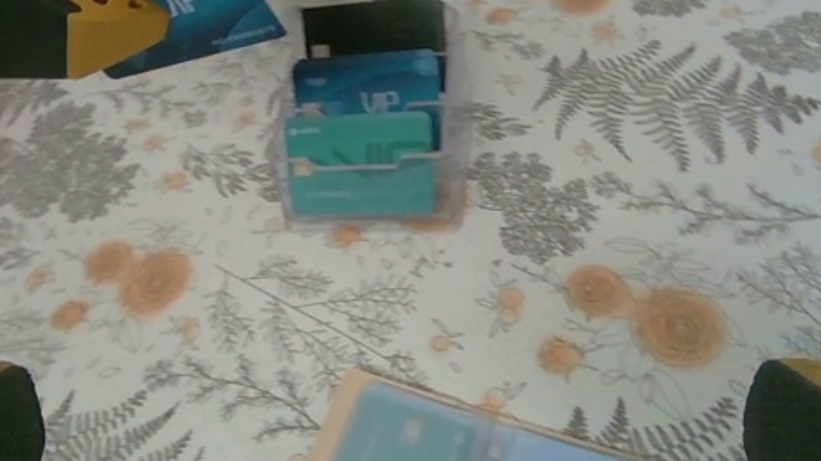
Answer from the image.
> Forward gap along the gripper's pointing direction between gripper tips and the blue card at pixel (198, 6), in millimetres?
The blue card at pixel (198, 6) is 189 mm ahead.
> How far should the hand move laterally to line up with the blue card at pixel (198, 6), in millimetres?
Probably 71 mm left.
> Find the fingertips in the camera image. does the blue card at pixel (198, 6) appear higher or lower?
The blue card at pixel (198, 6) is higher in the camera image.
